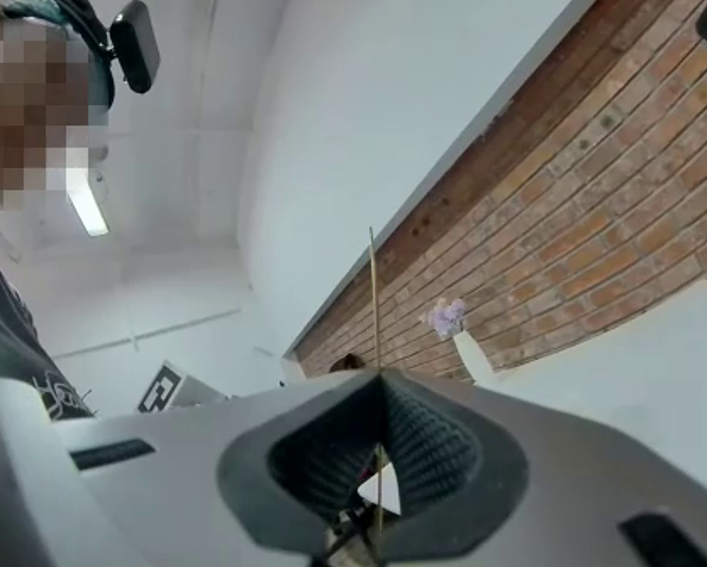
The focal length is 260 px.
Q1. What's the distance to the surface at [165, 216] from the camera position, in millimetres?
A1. The depth is 2451 mm.

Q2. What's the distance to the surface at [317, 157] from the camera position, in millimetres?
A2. The depth is 1195 mm.

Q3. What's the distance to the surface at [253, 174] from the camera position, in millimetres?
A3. The depth is 2120 mm.

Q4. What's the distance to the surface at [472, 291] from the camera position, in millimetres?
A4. The depth is 873 mm.

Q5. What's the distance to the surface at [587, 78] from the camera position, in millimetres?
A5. The depth is 367 mm.

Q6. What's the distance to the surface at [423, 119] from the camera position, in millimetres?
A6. The depth is 673 mm.

